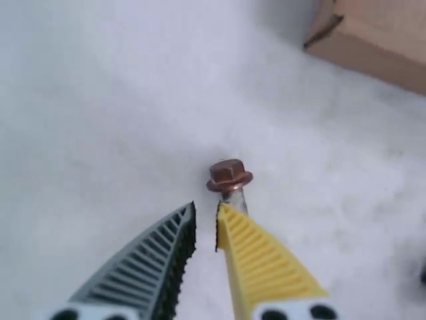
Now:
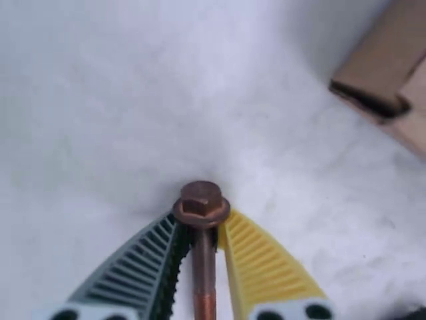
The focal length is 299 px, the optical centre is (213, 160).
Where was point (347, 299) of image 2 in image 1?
[359, 227]
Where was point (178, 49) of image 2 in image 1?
[160, 56]
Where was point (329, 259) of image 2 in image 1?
[330, 192]
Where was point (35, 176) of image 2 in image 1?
[74, 183]
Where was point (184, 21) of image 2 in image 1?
[160, 35]
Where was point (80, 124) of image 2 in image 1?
[101, 131]
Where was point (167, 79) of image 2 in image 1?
[158, 79]
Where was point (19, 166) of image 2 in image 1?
[60, 178]
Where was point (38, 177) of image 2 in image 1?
[76, 183]
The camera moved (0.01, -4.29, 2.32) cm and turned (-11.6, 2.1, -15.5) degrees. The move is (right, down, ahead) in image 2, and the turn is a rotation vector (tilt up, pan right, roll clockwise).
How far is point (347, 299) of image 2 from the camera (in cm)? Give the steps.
Same point in image 1: (359, 227)
Lens distortion: small
Without the rotation = (359, 227) rotated by (11.6, -2.1, 15.5) degrees = (327, 199)
Shift in y = 199 - 299 = -100 px
Pixels from centre = 199 - 160 = 39 px
Depth = (focal length · move down - pixels from centre · move ahead) / shift = (299 · (-4.29) - 39 · 2.32) / (-100) = (-1282.71 - 90.48) / (-100) = -1373.19 / (-100) = 13.7 cm
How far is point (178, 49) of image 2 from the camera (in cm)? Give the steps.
Same point in image 1: (160, 56)
Lens distortion: small
Without the rotation = (160, 56) rotated by (11.6, -2.1, 15.5) degrees = (184, -32)
Shift in y = -32 - 49 = -81 px
Pixels from centre = -32 - 160 = -192 px
Depth = (focal length · move down - pixels from centre · move ahead) / shift = (299 · (-4.29) - (-192) · 2.32) / (-81) = (-1282.71 - (-445.44)) / (-81) = -837.27 / (-81) = 10.3 cm
